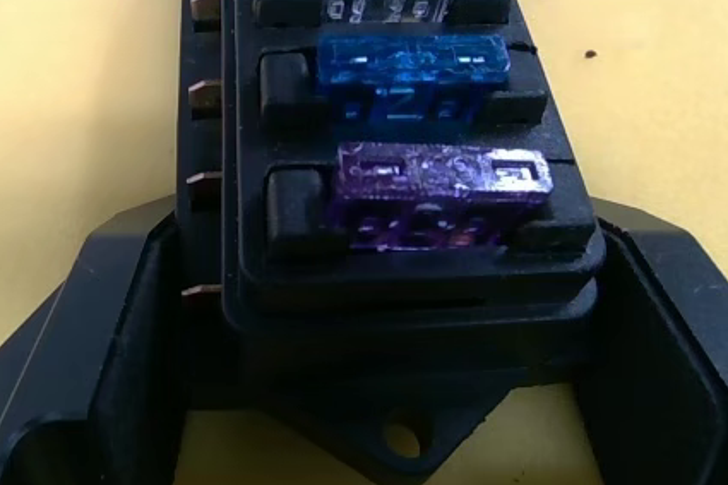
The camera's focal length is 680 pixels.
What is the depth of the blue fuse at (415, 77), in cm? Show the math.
Physical size ≈ 2.1 cm
Endpoints: (317, 77), (506, 77)
Size in pixels = 506 - 317 = 189 px
Depth = focal length · physical size / size in pixels = 680 · 2.1 / 189 = 7.6 cm
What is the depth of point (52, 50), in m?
0.127
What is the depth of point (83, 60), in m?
0.125
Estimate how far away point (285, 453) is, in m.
0.083
